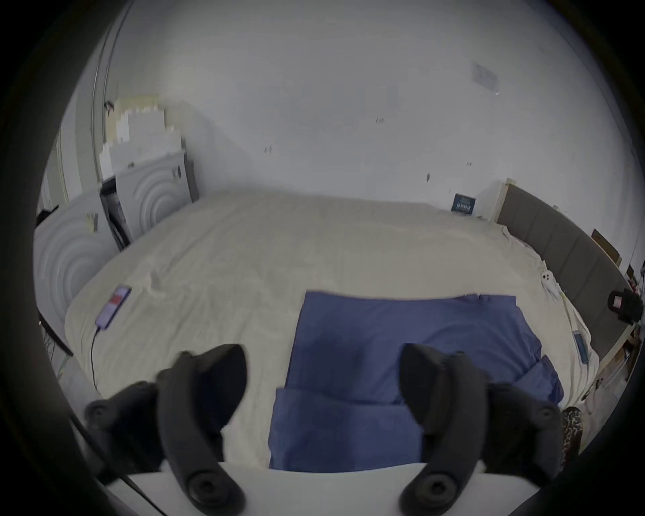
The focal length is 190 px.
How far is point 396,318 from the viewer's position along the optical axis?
1.233 feet

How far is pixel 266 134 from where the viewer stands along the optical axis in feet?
3.118

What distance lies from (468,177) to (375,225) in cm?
82.9

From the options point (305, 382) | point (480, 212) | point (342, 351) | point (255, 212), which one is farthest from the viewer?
point (480, 212)

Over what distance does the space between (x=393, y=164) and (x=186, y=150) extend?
1440 mm

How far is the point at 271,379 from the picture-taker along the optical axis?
0.888 feet

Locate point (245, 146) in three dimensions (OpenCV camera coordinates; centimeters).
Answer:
(-48.8, -70.1, 100.2)

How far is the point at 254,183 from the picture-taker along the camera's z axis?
1.139m

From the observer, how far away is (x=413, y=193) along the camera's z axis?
1.041 meters

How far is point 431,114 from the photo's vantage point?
0.747m

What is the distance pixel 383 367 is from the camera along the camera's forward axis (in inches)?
11.50

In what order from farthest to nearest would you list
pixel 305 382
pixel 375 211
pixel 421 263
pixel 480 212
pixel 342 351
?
pixel 480 212 → pixel 375 211 → pixel 421 263 → pixel 342 351 → pixel 305 382

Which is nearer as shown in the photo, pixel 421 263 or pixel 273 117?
pixel 421 263

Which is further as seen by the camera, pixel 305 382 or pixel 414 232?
pixel 414 232

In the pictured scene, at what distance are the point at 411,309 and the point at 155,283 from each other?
2.248 ft

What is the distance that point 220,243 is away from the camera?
58.6cm

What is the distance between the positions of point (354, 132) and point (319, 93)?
30.2cm

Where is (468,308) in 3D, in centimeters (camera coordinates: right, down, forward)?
(37.6, 12.9, 38.9)

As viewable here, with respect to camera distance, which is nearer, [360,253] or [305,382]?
[305,382]

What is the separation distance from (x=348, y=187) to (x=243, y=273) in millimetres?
846

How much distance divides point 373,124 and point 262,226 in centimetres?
80.7

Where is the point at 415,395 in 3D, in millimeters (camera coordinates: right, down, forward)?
(45, 67, 70)

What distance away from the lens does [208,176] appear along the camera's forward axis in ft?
3.715
